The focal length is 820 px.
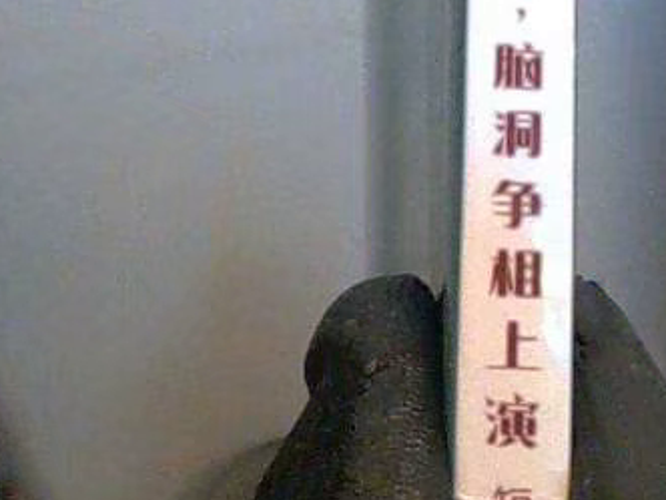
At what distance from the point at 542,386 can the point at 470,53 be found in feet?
0.09

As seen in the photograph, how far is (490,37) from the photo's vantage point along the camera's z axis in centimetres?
6.6

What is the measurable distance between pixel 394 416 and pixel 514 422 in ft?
0.03

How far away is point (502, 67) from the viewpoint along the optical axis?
2.61 inches

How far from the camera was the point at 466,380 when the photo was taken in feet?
0.21

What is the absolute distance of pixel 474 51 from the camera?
0.07 metres

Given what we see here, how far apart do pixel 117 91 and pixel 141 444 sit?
378 mm

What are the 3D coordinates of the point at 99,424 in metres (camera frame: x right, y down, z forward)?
(-0.232, 0.175, 0.839)

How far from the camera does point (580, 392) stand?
0.07m

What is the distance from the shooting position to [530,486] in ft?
0.20

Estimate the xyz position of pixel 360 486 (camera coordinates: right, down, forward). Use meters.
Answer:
(0.002, 0.018, 0.061)

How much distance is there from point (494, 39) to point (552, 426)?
3.2 centimetres

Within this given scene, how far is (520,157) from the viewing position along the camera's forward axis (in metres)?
0.07

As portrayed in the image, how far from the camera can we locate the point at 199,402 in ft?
2.73

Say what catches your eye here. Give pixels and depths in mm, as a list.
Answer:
- thin book (516, 173): 65 mm
